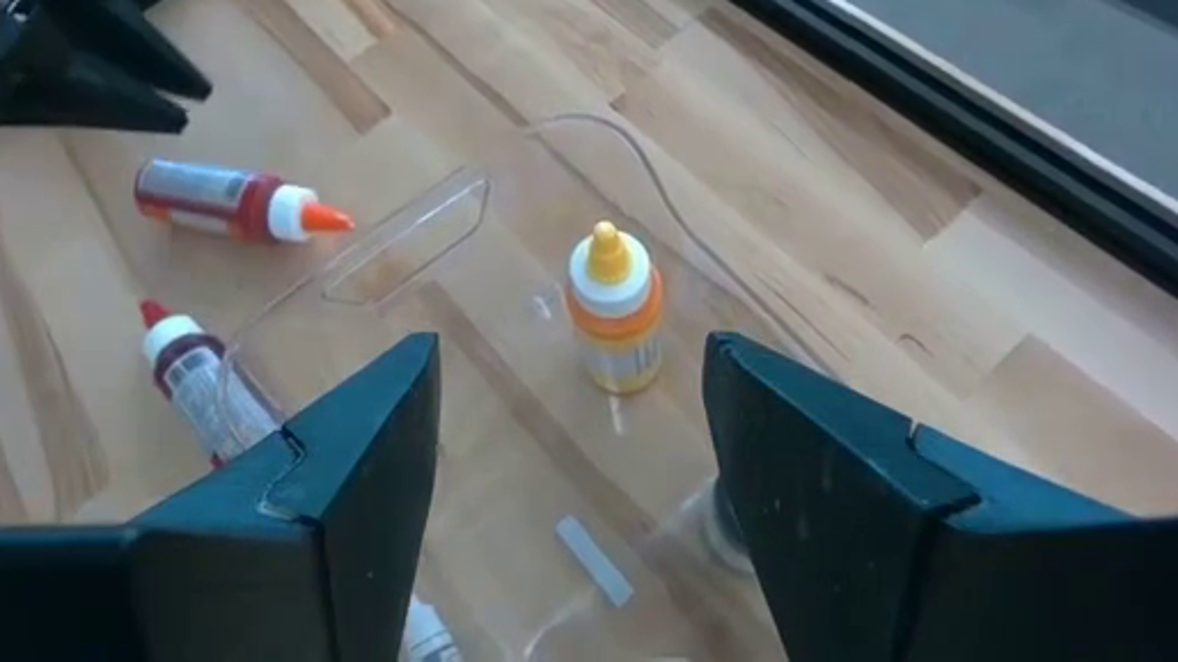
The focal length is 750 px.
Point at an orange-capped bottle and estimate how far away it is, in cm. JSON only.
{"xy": [241, 205], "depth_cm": 37.3}
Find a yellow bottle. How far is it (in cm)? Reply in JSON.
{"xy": [615, 294], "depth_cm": 24.6}
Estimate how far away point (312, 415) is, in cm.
7.8
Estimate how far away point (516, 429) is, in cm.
33.1
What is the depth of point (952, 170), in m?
0.351
